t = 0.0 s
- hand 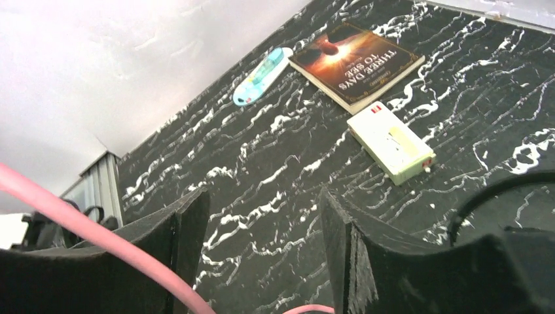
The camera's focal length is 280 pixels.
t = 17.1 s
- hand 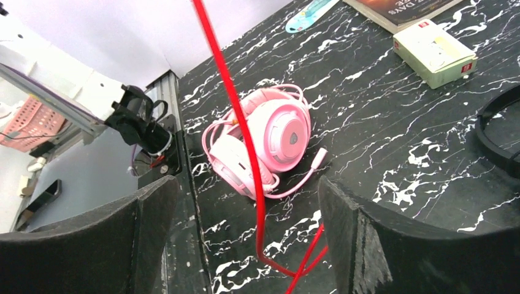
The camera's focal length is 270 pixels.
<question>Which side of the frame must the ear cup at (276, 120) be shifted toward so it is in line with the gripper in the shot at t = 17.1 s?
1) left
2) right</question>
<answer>1) left</answer>
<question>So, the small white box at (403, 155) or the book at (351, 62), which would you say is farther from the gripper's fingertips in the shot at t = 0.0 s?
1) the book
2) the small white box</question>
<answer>1) the book</answer>
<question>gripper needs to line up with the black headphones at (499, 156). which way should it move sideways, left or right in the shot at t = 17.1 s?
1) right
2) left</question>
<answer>1) right</answer>
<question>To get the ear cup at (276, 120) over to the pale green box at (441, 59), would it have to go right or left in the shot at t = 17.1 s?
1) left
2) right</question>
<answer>2) right</answer>
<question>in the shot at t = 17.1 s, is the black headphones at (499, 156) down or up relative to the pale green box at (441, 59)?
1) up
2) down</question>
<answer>2) down</answer>
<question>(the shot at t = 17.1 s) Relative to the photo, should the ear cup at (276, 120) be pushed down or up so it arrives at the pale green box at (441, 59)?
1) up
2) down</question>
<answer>1) up</answer>
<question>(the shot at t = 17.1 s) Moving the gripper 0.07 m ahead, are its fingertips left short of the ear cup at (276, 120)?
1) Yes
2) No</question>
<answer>1) Yes</answer>
